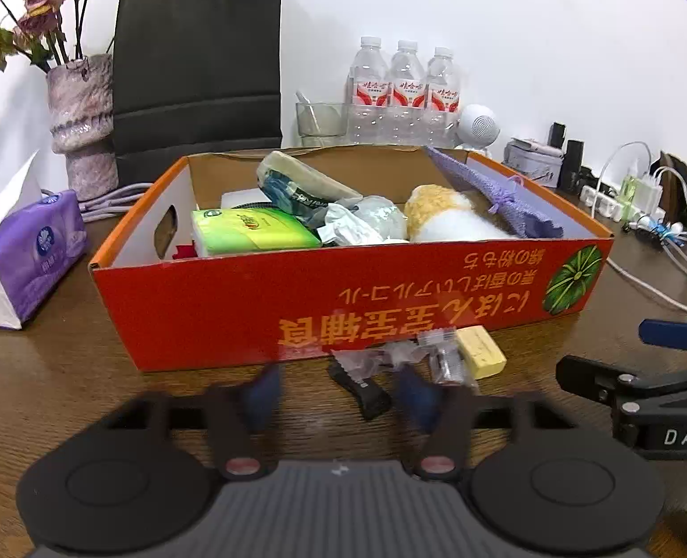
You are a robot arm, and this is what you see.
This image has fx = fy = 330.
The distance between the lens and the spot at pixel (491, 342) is 0.180m.
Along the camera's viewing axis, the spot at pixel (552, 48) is 0.469m out.
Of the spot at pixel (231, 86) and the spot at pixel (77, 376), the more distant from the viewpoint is the spot at pixel (231, 86).
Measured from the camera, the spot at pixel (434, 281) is 0.163m away.
